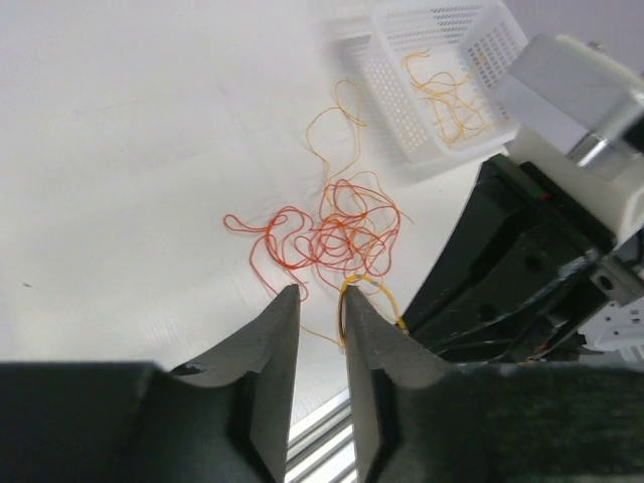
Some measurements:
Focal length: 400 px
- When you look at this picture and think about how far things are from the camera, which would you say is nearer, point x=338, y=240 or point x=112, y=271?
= point x=112, y=271
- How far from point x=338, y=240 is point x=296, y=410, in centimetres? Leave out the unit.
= 23.3
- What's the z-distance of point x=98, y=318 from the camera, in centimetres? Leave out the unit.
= 42.6
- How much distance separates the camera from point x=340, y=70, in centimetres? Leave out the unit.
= 65.0
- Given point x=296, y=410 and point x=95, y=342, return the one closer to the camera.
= point x=95, y=342
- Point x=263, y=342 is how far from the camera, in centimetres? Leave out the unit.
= 9.0
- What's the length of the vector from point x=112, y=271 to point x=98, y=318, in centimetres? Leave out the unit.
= 5.3
